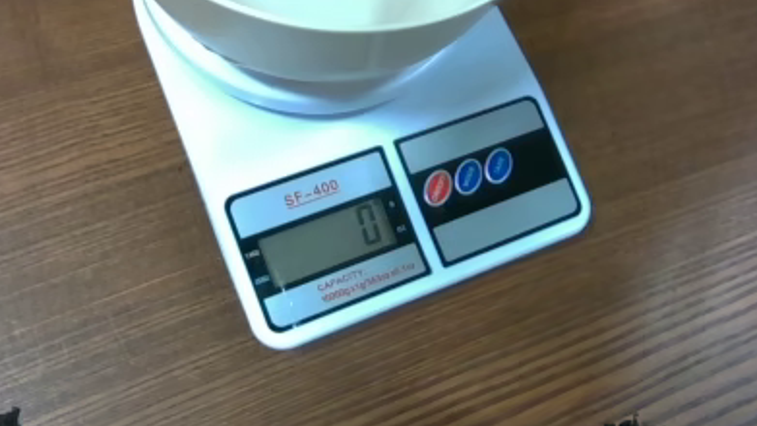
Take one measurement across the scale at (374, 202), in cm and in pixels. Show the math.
Physical size ~ 15.0 cm
Opposite edges: (193, 172), (518, 45)
Apparent size = sqrt((518 - 193)**2 + (172 - 45)**2) = 349 px
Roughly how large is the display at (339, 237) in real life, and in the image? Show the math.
Physical size ~ 5.1 cm
Opposite edges: (268, 265), (389, 218)
Apparent size = sqrt((389 - 268)**2 + (265 - 218)**2) = 130 px
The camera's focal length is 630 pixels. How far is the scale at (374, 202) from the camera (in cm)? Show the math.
Distance from the camera = focal length * physical size / apparent size = 630 * 15.0 / 349 = 27.1 cm
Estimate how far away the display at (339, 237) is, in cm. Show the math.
Distance from the camera = focal length * physical size / apparent size = 630 * 5.1 / 130 = 24.7 cm
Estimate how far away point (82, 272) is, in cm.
25.0
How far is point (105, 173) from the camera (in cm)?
26.2
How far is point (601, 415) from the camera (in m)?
0.259
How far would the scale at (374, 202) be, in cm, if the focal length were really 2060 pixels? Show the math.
Distance from the camera = focal length * physical size / apparent size = 2060 * 15.0 / 349 = 88.5 cm
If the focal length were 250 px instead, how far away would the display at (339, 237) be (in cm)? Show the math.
Distance from the camera = focal length * physical size / apparent size = 250 * 5.1 / 130 = 9.8 cm
